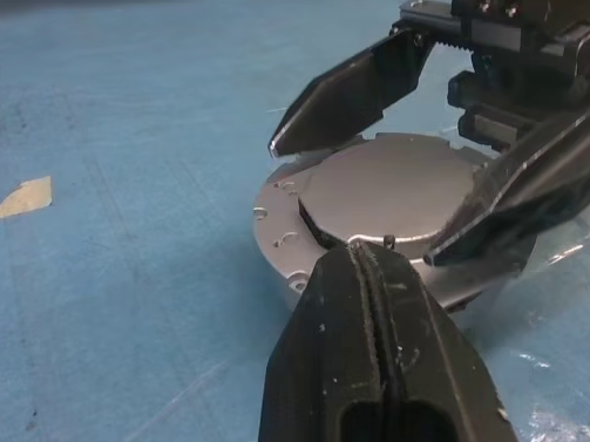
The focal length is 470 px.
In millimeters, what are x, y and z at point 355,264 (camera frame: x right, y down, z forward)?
(11, 8, 85)

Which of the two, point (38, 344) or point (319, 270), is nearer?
point (319, 270)

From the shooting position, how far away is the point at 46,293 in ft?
0.586

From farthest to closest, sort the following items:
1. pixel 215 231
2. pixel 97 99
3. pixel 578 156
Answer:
pixel 97 99, pixel 215 231, pixel 578 156

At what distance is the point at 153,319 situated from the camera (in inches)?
6.78

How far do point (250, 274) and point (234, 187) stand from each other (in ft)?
0.201

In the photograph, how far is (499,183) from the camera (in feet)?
0.360

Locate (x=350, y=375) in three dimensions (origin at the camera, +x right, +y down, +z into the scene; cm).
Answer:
(0.7, 2.0, 6.0)

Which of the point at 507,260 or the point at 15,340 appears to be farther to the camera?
the point at 15,340

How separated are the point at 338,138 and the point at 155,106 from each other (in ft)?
0.557

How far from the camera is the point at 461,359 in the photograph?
65 mm

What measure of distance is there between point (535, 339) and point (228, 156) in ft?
0.567

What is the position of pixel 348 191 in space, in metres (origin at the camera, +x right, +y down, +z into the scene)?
(0.018, -0.009, 0.148)

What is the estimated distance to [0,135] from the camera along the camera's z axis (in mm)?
263

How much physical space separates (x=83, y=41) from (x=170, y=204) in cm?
23.0

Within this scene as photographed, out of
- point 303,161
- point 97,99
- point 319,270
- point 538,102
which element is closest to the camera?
point 319,270

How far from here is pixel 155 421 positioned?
0.143 meters

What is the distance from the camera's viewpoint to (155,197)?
22.6cm

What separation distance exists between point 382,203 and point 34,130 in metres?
0.225

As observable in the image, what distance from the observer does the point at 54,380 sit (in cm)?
15.2

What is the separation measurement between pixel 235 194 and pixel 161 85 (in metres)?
0.136

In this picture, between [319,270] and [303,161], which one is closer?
[319,270]

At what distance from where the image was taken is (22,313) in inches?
6.74
